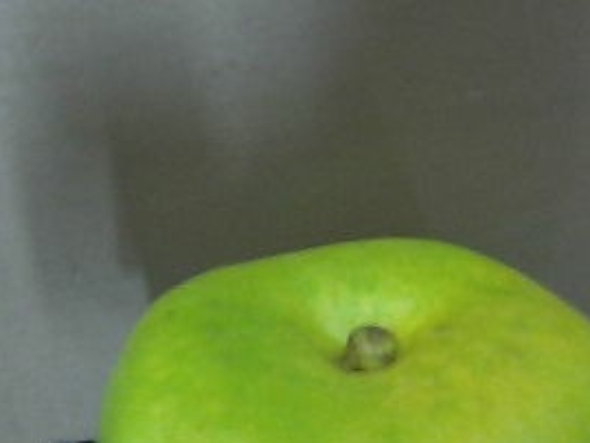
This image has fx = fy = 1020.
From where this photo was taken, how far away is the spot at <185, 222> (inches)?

approximately 6.9 in

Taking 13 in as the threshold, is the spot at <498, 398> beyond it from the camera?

no

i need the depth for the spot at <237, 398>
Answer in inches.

approximately 5.1 in

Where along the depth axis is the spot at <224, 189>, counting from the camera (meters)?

approximately 0.172 m

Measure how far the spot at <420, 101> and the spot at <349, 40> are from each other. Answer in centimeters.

approximately 1.6 cm

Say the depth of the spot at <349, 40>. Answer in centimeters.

approximately 16.2 cm

